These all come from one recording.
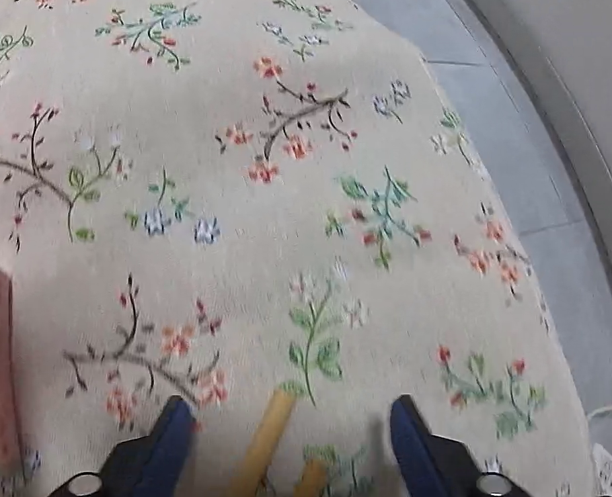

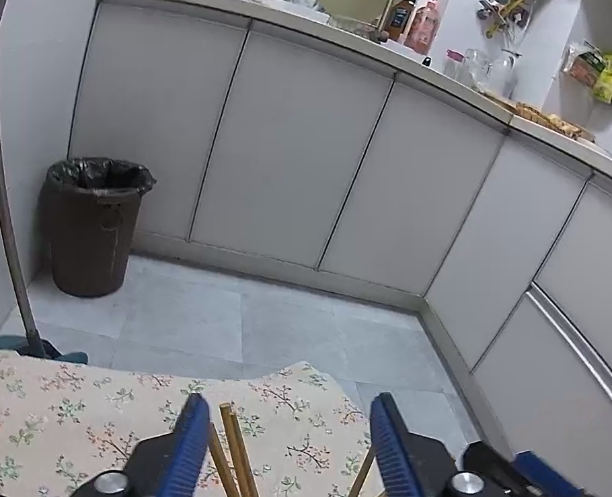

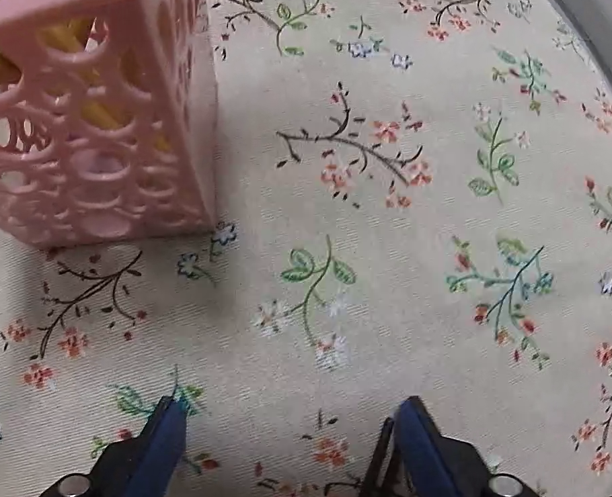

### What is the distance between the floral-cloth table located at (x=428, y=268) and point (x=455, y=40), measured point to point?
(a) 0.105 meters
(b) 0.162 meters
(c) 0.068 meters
(a)

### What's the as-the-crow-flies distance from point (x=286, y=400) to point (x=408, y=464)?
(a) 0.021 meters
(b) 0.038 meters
(b)

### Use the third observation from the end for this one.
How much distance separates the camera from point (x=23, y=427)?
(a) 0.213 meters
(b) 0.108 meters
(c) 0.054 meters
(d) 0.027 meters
(b)

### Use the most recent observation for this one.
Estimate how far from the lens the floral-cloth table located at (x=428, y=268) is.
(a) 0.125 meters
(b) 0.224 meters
(a)

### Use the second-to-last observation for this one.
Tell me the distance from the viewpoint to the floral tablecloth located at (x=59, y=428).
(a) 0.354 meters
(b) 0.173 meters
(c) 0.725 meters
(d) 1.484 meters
(a)

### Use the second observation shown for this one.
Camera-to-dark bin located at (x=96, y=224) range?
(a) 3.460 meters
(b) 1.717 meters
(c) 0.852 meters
(c)

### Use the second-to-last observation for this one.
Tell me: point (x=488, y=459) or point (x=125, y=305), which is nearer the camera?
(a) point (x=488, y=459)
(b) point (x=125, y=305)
(a)

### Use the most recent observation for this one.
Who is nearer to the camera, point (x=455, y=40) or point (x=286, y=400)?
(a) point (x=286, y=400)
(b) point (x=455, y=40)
(a)

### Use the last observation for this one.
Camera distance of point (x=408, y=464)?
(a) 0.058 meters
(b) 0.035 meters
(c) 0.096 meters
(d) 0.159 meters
(c)

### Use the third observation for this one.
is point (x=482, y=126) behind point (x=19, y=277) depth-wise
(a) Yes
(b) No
(a)

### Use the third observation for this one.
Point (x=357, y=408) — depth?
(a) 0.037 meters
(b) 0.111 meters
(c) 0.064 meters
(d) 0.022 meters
(b)

